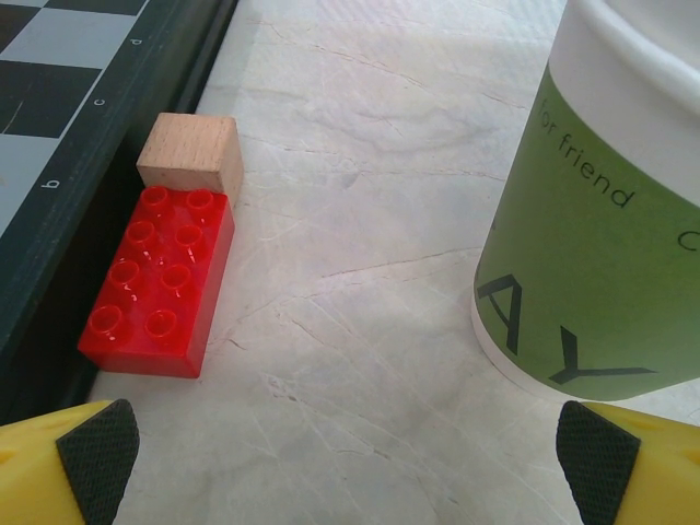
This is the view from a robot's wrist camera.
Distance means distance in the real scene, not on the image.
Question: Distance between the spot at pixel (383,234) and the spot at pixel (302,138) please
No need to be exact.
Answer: 7 centimetres.

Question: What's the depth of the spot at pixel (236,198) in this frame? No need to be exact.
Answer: 18 centimetres.

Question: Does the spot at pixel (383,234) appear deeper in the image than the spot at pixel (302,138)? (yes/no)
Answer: No.

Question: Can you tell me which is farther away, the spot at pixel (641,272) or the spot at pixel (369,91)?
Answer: The spot at pixel (369,91).

